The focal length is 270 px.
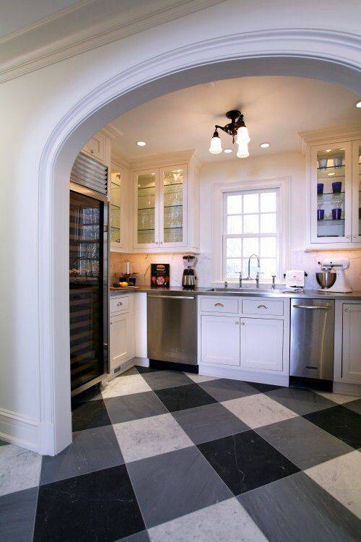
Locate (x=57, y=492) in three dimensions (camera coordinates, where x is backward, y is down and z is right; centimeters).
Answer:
(-145, 118, -65)

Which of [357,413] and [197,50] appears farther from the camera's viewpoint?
[357,413]

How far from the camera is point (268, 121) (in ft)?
8.97

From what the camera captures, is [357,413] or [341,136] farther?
[341,136]

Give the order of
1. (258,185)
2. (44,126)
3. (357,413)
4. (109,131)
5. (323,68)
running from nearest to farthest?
(323,68) → (44,126) → (357,413) → (109,131) → (258,185)

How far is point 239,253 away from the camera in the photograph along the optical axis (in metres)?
3.75

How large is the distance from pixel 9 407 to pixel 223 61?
246cm

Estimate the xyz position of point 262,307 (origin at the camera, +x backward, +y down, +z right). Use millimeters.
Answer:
(-2814, 376, 845)

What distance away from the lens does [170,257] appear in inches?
152

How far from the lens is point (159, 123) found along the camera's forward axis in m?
2.80

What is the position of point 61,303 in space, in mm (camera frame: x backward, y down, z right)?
(-1775, 214, -773)

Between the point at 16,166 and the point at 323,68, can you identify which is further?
the point at 16,166

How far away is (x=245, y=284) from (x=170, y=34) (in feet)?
8.98

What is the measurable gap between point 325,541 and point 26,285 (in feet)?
6.77

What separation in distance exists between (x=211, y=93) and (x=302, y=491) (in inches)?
110

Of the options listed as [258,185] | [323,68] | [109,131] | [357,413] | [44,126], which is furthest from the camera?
[258,185]

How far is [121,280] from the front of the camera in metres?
3.74

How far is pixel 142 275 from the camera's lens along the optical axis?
4.01 metres

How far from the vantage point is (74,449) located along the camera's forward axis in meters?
1.80

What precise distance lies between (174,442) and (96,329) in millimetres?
1253

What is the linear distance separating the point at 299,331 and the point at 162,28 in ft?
8.54

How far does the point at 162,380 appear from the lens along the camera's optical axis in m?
2.92

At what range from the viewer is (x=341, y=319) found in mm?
2598
